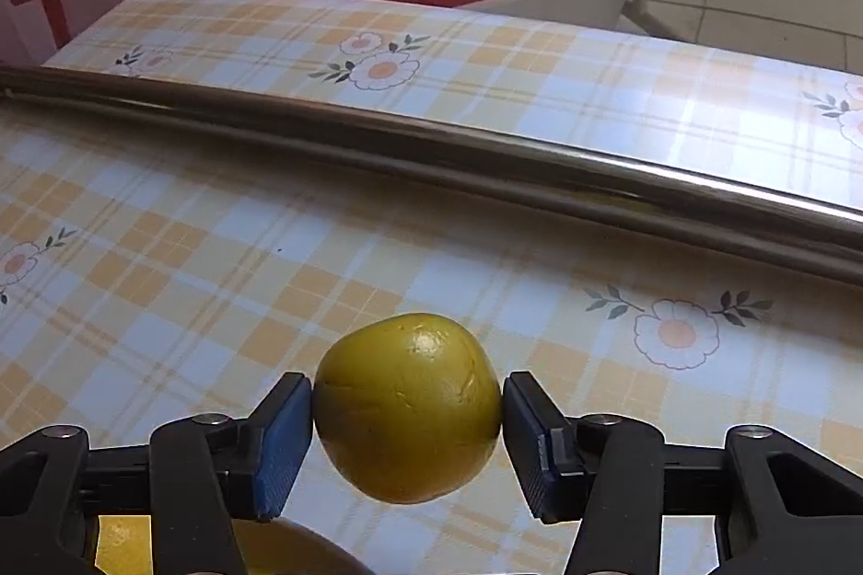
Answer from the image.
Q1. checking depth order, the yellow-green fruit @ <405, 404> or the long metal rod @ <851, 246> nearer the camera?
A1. The yellow-green fruit.

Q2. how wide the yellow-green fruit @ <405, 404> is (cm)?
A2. 3.9 cm.

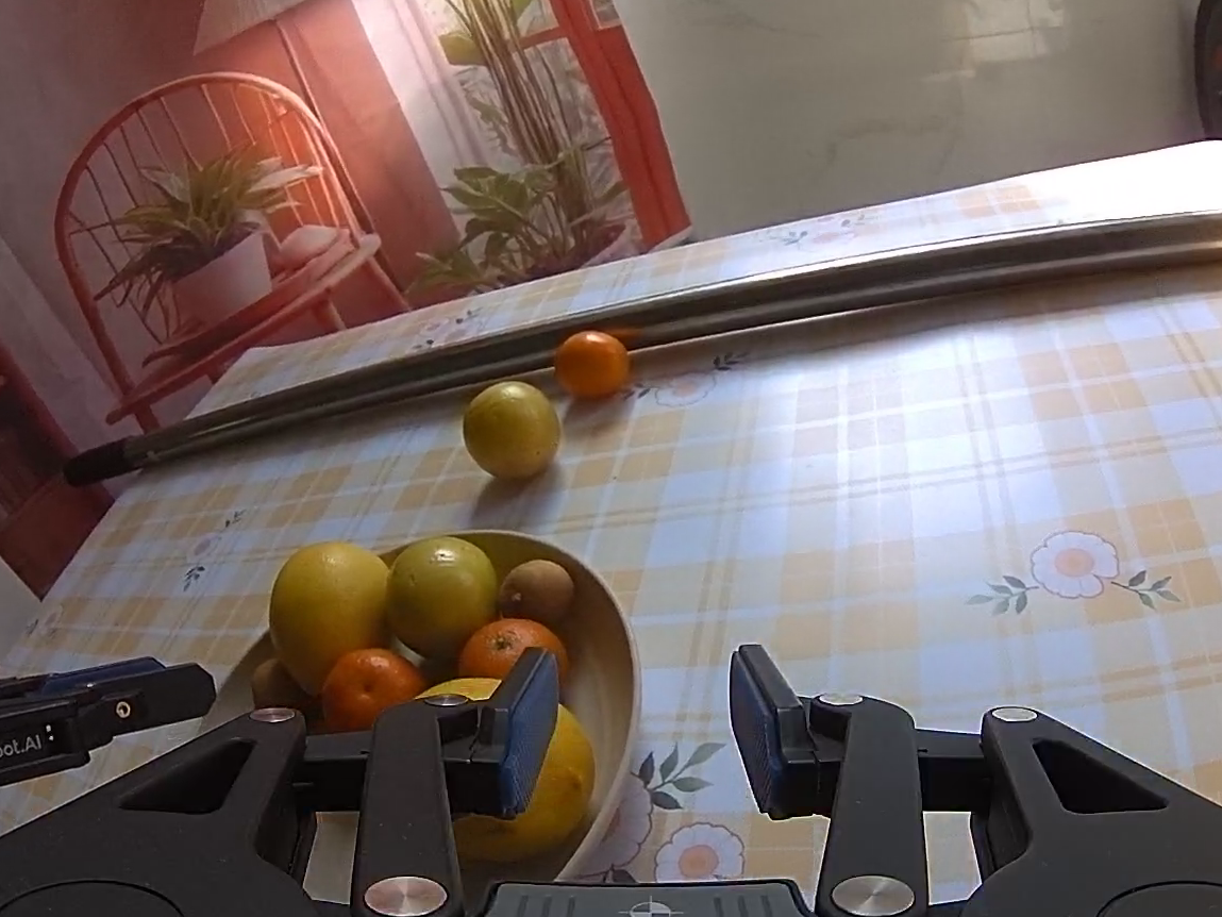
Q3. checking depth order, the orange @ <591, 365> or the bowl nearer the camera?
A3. The bowl.

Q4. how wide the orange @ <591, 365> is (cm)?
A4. 3.8 cm.

